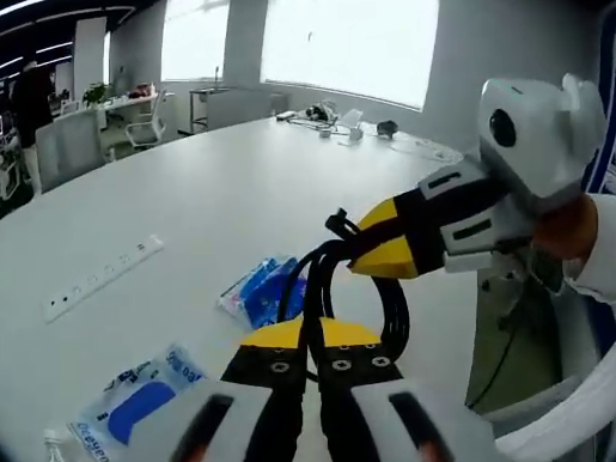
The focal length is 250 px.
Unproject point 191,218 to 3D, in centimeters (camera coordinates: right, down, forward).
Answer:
(-26.0, -2.4, 52.3)

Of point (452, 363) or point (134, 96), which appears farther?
point (134, 96)

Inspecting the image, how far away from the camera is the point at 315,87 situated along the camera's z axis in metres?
2.174

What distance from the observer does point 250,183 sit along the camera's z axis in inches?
26.97

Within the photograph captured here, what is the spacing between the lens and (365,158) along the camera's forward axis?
97.4 centimetres

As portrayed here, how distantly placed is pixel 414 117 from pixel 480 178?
6.891 ft

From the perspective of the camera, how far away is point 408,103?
186.1 cm

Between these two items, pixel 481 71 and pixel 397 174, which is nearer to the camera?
pixel 397 174

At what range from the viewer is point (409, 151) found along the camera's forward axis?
118.3 centimetres

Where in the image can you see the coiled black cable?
(354,283)

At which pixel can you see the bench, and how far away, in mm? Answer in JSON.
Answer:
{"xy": [220, 193], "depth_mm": 627}

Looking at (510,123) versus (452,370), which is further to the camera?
(452,370)

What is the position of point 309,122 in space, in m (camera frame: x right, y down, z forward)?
(0.006, -0.650, 1.424)

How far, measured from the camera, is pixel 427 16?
1.345m

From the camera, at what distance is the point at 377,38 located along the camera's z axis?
1.680m

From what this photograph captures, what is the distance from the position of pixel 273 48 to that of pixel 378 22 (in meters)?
1.179

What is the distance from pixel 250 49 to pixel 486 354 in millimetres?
3431

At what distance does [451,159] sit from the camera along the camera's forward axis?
3.908ft

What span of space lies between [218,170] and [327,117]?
3.370 ft
